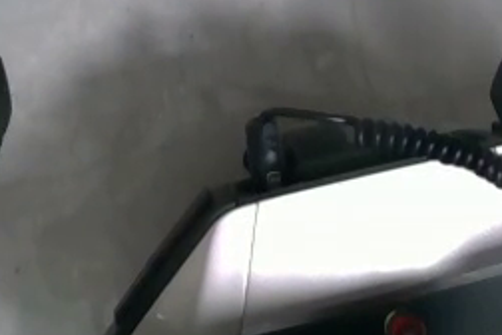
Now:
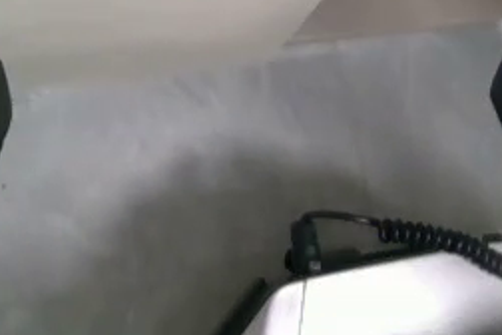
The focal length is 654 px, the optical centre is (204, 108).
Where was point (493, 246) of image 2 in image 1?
[500, 151]
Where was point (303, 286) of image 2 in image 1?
[255, 208]
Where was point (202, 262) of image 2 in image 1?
[165, 138]
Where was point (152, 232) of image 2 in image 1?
[104, 108]
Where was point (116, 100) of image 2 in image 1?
out of view
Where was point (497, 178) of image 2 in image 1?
out of view
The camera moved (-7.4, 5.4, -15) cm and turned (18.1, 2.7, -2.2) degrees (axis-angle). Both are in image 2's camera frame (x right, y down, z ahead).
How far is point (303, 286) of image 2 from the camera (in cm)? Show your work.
Match in image 1: (255, 208)
Lens distortion: small
With the camera's turn undone = (255, 208) rotated by (-18.1, -2.7, 2.2) degrees = (219, 439)
Shift in y = 439 - 286 = 153 px
Pixels from centre = 439 - 108 = 331 px
Depth = (focal length · move down - pixels from centre · move ahead) / shift = (654 · 5.4 - 331 · (-15)) / 153 = (3531.6 - (-4965)) / 153 = 8496.6 / 153 = 55.5 cm
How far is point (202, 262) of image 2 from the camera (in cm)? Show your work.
Match in image 1: (165, 138)
Lens distortion: small
With the camera's turn undone = (165, 138) rotated by (-18.1, -2.7, 2.2) degrees = (125, 354)
Shift in y = 354 - 262 = 92 px
Pixels from centre = 354 - 108 = 246 px
Depth = (focal length · move down - pixels from centre · move ahead) / shift = (654 · 5.4 - 246 · (-15)) / 92 = (3531.6 - (-3690)) / 92 = 7221.6 / 92 = 78.5 cm
